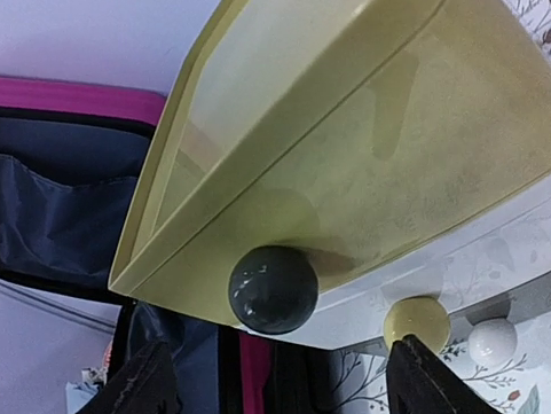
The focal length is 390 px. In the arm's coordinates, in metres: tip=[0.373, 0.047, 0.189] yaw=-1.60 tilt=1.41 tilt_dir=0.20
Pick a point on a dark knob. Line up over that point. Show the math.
Dark knob: at (270, 289)
Where the gripper would land: (546, 379)
Gap right in the image ≈ -0.001 m
Gap up in the image ≈ 0.021 m
Image right, in the arm's axes = (cos(yaw), sin(yaw)) = (cos(-1.60), sin(-1.60)) = (-0.029, -1.000)
Image up, in the arm's axes = (-sin(yaw), cos(yaw)) = (1.000, -0.029)
Move = gap right × image right + gap up × image up = -0.001 × (-0.029, -1.000) + 0.021 × (1.000, -0.029) = (0.021, 0.000) m
New position = tip + move = (0.373, 0.047) + (0.021, 0.000) = (0.394, 0.047) m
Length of the move = √(0.021² + 0.000²) = 0.021 m
Lined up before the move (within 0.02 m)? 0.021 ≥ 0.02, so no
